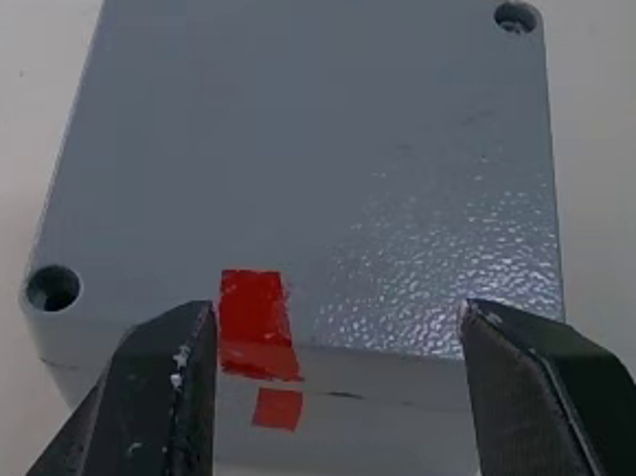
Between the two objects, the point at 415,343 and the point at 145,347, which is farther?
the point at 415,343

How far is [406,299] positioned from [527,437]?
0.145 ft

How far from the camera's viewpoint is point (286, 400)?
13.1cm

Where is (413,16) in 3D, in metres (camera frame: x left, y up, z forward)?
(-0.016, 0.038, 0.150)

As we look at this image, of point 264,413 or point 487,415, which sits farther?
point 264,413

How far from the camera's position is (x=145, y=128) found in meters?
0.133

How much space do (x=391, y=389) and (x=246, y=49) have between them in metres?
0.060

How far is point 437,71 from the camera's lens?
144 millimetres

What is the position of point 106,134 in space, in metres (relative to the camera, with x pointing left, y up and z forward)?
(0.033, 0.016, 0.132)

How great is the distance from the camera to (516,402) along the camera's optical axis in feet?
0.264

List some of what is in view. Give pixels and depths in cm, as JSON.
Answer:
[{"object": "box", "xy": [310, 187], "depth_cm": 12.9}]

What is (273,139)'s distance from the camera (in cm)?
13.4

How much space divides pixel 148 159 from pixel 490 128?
0.054m

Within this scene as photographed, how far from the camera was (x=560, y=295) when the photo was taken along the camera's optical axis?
12.4 cm

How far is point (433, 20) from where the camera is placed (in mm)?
150

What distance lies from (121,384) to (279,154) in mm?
66

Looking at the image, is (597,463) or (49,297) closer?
(597,463)

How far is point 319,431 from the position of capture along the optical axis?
0.463 ft
